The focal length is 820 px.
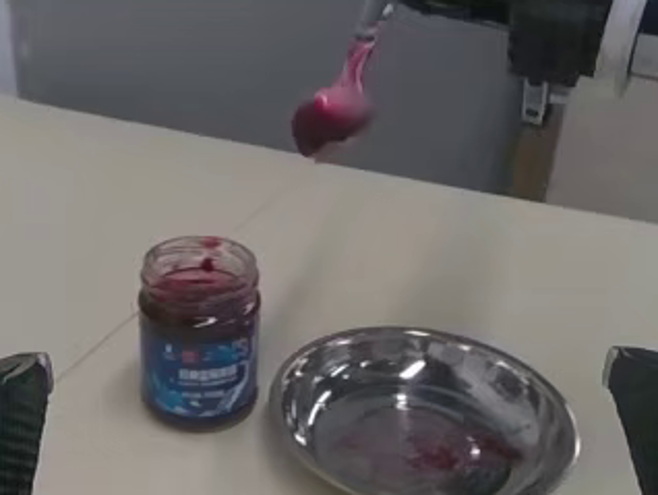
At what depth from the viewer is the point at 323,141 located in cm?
42.4

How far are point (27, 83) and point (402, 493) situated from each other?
30.00 inches

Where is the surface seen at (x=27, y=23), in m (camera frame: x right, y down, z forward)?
(-0.333, -0.247, 0.904)

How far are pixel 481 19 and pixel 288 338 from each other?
0.201m

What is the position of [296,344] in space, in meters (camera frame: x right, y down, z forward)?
(-0.018, 0.055, 0.454)

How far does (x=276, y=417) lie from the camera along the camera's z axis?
1.188 ft

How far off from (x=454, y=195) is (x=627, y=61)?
1.185 ft

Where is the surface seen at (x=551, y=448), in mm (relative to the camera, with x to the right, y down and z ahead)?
(97, 88, 361)

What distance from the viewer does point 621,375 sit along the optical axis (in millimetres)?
105

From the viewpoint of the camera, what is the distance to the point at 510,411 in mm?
385

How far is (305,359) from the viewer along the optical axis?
0.398 m

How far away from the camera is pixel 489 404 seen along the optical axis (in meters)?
0.391

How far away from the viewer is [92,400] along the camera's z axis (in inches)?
15.55

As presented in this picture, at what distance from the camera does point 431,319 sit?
1.616ft

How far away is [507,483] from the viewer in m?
0.353
